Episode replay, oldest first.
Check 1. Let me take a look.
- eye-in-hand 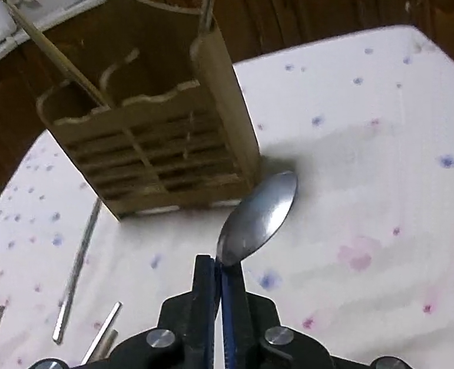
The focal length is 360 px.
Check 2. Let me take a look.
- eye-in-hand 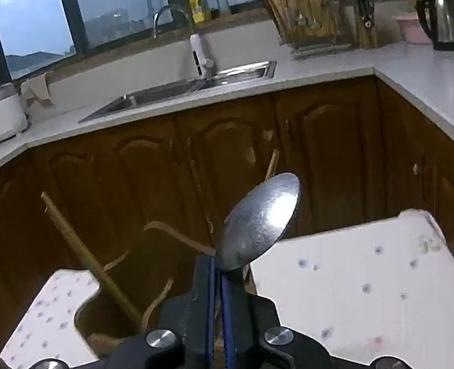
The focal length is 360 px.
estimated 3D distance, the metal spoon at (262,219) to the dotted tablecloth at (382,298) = 35 cm
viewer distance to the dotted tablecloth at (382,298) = 38 cm
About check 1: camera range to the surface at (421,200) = 25 cm
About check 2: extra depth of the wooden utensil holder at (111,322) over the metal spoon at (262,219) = 20 cm
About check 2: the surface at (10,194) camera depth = 131 cm
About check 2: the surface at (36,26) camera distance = 188 cm
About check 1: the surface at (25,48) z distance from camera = 131 cm
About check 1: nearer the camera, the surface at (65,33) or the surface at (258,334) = the surface at (258,334)
